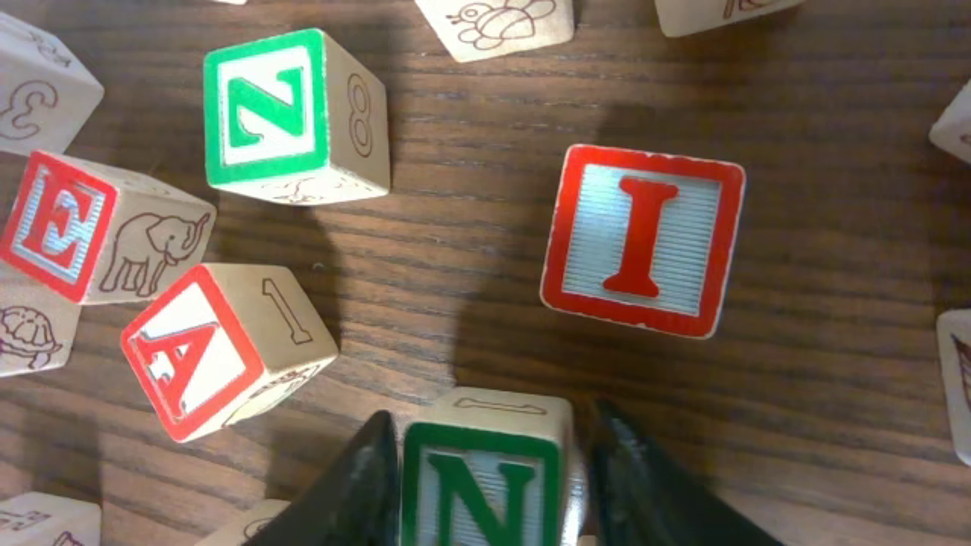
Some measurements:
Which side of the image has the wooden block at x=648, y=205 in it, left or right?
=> right
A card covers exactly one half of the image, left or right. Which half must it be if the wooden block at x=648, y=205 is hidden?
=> right
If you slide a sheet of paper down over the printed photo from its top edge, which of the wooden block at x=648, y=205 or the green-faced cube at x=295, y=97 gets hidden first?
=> the green-faced cube
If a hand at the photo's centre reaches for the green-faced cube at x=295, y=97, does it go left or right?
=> left
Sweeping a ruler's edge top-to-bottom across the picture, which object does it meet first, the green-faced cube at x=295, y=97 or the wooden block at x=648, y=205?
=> the green-faced cube
